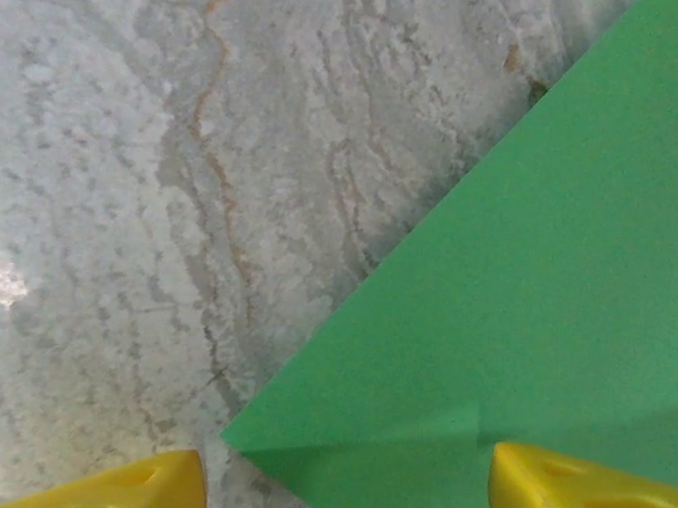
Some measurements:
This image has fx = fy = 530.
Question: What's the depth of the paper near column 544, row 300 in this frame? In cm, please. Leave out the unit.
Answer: 10.0

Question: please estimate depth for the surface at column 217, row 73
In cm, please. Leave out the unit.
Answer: 8.2

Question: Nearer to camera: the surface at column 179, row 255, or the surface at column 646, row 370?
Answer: surface at column 179, row 255

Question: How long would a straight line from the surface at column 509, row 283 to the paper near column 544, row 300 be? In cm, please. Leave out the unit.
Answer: 0.9

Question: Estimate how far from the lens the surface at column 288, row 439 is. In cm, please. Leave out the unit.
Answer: 9.3

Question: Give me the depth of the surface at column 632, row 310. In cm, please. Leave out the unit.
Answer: 10.6

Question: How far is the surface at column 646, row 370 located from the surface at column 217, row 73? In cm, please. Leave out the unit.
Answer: 10.1

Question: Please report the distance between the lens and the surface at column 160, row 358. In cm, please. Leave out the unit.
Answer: 8.8

